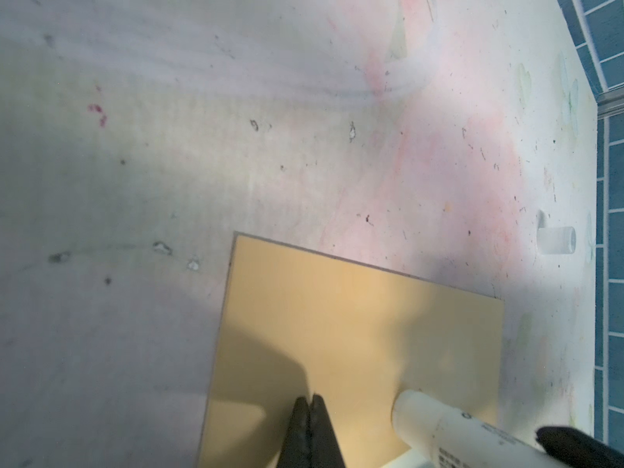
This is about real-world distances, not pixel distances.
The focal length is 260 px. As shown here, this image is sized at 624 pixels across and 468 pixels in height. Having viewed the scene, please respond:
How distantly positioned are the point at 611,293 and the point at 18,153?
0.78 m

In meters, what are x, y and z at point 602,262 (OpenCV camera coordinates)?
(0.565, 0.053, 0.520)

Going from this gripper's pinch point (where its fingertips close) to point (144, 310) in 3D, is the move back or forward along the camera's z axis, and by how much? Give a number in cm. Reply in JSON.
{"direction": "back", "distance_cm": 2.1}

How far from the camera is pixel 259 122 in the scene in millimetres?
93

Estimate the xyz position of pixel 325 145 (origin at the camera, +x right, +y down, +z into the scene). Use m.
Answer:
(0.005, -0.033, 0.111)

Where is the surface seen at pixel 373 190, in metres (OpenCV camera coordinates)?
(0.029, -0.018, 0.126)

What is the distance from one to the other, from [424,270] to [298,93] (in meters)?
0.11

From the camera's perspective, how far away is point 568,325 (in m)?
0.34

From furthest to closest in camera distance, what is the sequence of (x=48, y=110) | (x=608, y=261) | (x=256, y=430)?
1. (x=608, y=261)
2. (x=256, y=430)
3. (x=48, y=110)

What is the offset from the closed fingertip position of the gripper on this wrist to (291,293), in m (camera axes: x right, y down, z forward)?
(-0.005, -0.038, 0.006)

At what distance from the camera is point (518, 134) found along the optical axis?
253 millimetres

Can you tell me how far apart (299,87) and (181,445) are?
0.388 feet

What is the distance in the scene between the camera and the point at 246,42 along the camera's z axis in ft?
0.30

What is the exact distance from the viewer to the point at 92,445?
59 mm

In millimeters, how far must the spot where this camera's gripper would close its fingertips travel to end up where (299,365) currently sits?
13

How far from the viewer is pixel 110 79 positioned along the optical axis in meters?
0.07

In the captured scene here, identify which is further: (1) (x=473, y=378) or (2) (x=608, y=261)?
(2) (x=608, y=261)

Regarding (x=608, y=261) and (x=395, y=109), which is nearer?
(x=395, y=109)

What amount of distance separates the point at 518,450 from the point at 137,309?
133mm

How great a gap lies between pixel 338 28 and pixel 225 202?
9.0 cm

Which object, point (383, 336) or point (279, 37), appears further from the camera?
point (383, 336)

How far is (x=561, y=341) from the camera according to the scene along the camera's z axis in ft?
1.06

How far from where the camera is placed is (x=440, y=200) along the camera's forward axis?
0.16m

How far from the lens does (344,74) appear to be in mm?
120

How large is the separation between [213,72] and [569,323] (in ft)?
1.59

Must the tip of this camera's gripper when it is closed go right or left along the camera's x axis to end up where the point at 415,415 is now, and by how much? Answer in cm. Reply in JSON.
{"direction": "right", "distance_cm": 5.0}

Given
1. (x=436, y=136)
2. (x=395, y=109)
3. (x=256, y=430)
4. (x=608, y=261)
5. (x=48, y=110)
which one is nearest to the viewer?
(x=48, y=110)
